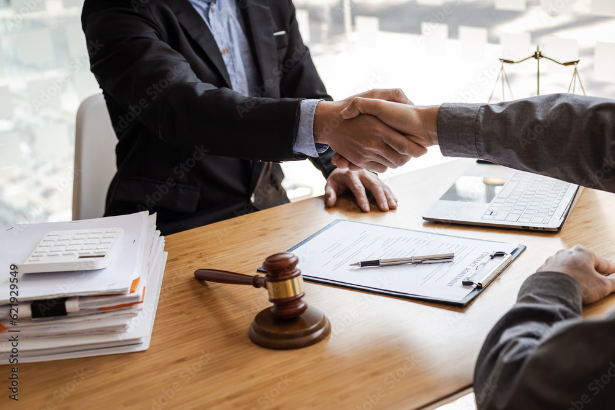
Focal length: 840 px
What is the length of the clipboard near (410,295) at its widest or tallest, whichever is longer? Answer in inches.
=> Maybe 12.0 in.
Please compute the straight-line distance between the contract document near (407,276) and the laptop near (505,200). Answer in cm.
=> Looks like 28.9 cm.
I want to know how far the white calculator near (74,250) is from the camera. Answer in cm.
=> Approximately 102.0 cm.
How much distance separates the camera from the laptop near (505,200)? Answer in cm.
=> Estimated at 125.9 cm.
